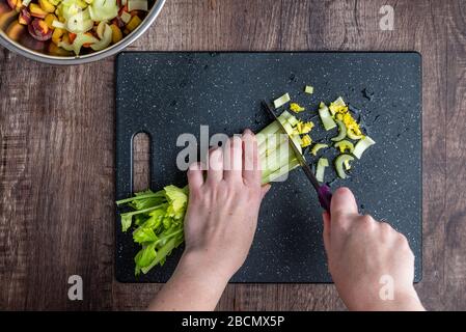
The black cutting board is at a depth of 1080 mm.
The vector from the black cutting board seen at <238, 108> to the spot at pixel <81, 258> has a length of 265 mm.
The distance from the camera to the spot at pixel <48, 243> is 1092 mm.
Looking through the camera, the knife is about 1056 mm away.
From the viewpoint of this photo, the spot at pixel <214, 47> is 1081 mm away.
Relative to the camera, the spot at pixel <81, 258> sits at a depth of 1090 mm.
